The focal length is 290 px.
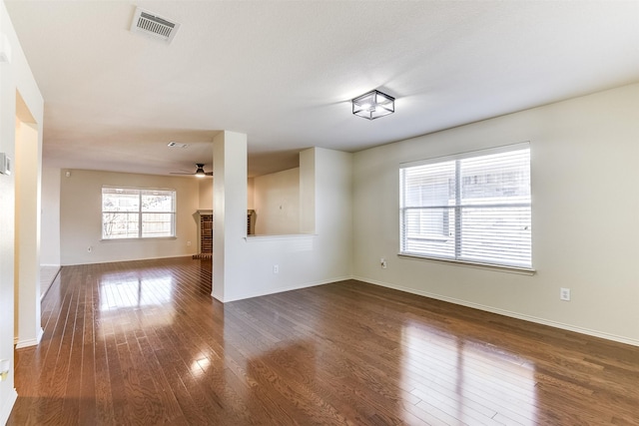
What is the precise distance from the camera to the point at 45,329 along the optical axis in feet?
10.2

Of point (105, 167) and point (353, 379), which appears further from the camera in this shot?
point (105, 167)

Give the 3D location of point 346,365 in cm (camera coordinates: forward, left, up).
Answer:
(238, -22, -124)

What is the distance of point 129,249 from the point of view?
7848 millimetres

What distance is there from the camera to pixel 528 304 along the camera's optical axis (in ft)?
11.0

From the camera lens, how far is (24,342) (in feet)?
8.91

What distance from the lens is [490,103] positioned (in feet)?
10.4

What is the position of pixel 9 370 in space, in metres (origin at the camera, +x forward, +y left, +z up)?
(1.80, 1.90, -0.97)

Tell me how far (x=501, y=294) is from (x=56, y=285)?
275 inches

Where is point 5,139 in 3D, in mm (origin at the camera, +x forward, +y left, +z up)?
(1706, 1825, 429)

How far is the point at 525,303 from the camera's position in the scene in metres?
3.38

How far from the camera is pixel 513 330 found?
307 centimetres

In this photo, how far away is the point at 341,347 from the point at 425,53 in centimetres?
256

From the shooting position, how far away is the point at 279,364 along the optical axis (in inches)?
94.4

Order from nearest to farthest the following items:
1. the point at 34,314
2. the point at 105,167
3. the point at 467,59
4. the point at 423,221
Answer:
the point at 467,59
the point at 34,314
the point at 423,221
the point at 105,167

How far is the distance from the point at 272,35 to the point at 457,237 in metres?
3.41

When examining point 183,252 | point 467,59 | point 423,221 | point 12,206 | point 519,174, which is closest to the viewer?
point 12,206

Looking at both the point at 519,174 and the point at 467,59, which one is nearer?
the point at 467,59

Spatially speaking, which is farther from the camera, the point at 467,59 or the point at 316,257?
the point at 316,257

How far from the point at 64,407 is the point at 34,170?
2191 mm

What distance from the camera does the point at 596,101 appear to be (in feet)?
9.63

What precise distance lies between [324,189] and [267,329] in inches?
110

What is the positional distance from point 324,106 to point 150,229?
279 inches
